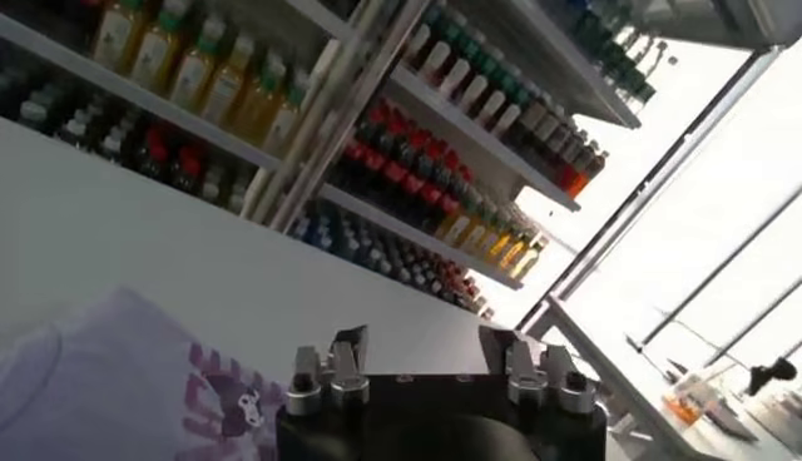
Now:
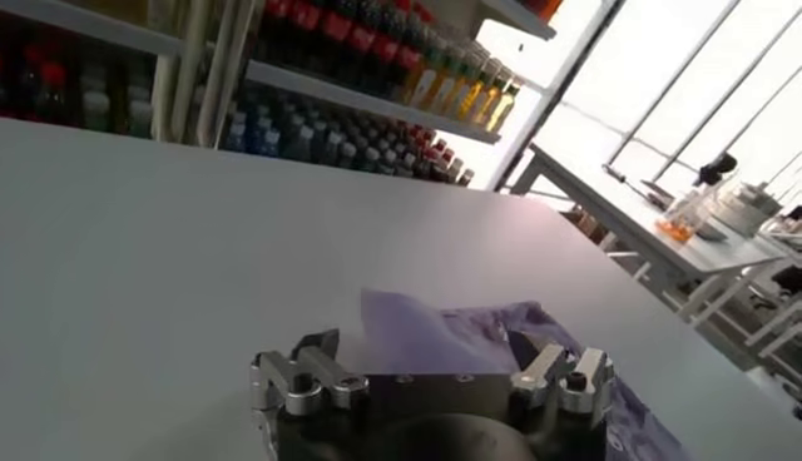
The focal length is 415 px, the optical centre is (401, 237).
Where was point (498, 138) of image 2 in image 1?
[520, 285]
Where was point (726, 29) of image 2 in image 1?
[771, 236]
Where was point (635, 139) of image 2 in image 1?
[677, 322]
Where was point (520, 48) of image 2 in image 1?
[550, 214]
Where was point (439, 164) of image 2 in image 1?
[463, 297]
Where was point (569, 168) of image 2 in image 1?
[580, 326]
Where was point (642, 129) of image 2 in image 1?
[682, 313]
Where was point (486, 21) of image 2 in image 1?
[525, 188]
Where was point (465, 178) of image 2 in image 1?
[486, 315]
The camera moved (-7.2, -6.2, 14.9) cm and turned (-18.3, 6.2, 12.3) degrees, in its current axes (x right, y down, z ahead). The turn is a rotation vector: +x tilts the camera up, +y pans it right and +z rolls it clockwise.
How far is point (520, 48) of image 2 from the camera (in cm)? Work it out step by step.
In image 1: (550, 214)
Lens distortion: small
Corrected for the turn = (550, 214) rotated by (18.3, -6.2, -12.3) degrees = (488, 49)
Parallax in x = 488 − 520 = -32 px
Pixels from centre = 488 − 401 = 87 px
Depth = (focal length × move right − pixels from centre × move ahead) ÷ parallax = (415 × (-7.2) − 87 × 14.9) ÷ (-32) = (-2988 − 1296.3) ÷ (-32) = -4284.3 ÷ (-32) = 133.9 cm
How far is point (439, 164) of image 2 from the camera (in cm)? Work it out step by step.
In image 1: (463, 297)
Lens distortion: small
Corrected for the turn = (463, 297) rotated by (18.3, -6.2, -12.3) degrees = (415, 154)
Parallax in x = 415 − 439 = -24 px
Pixels from centre = 415 − 401 = 14 px
Depth = (focal length × move right − pixels from centre × move ahead) ÷ parallax = (415 × (-7.2) − 14 × 14.9) ÷ (-24) = (-2988 − 208.6) ÷ (-24) = -3196.6 ÷ (-24) = 133.2 cm
